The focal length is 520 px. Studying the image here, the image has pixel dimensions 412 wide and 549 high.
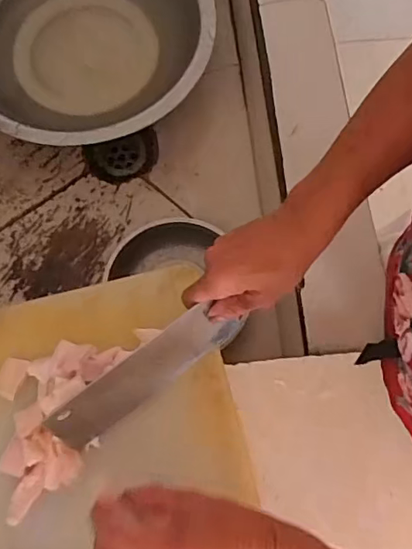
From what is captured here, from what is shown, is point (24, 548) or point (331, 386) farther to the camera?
point (331, 386)

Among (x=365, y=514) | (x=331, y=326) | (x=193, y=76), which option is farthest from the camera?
(x=193, y=76)

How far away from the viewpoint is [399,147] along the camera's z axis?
0.357 meters

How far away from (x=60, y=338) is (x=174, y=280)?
12.7 centimetres

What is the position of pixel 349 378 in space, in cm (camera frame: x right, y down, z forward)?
(14.3, 10.1, 52.8)

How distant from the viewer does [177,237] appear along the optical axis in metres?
0.683

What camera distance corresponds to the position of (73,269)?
698 millimetres

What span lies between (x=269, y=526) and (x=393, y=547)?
0.177 meters

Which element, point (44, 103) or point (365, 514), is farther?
point (44, 103)

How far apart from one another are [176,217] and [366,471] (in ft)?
1.226

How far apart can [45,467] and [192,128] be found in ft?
1.635

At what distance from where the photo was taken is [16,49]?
738 millimetres

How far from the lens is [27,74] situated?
740 millimetres

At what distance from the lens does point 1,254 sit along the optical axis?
2.303 feet

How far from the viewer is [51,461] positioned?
1.544ft

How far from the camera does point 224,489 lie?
48.6cm

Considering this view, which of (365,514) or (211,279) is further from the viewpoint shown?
(365,514)

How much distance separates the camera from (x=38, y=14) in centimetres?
74.6

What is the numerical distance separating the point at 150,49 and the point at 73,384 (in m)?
0.545

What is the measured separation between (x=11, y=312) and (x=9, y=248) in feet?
0.705

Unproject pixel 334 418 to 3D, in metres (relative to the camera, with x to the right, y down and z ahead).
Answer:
(0.125, 0.138, 0.522)

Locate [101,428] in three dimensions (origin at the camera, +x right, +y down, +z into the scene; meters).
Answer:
(-0.093, 0.135, 0.478)

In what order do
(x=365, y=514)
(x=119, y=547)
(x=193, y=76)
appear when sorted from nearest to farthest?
(x=119, y=547)
(x=365, y=514)
(x=193, y=76)
